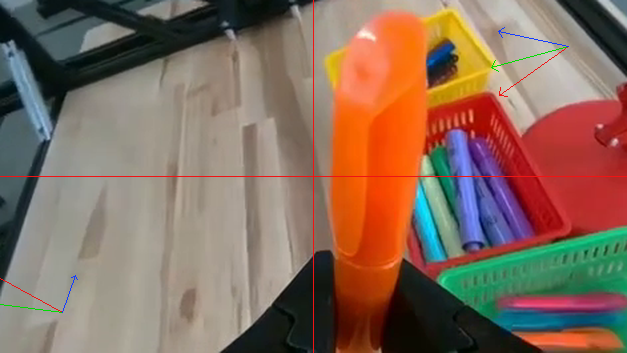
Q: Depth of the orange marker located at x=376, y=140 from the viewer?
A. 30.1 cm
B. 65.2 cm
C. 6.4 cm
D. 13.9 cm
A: C
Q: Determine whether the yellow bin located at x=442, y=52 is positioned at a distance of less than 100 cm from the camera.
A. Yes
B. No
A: A
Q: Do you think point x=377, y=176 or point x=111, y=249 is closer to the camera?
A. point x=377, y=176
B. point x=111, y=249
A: A
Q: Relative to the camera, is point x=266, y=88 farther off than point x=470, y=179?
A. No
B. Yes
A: B
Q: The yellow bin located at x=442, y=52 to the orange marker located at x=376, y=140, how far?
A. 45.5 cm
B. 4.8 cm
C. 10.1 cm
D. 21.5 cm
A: A
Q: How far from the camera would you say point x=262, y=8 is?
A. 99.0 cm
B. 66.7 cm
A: B
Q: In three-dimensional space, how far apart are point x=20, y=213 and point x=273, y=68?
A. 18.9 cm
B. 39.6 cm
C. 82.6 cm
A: B
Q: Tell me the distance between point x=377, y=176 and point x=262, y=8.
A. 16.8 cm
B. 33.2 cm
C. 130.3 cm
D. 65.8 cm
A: D
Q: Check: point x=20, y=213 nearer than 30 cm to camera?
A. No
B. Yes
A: A
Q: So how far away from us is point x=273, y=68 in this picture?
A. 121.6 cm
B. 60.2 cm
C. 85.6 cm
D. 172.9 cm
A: B
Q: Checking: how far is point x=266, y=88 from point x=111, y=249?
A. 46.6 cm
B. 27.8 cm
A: B
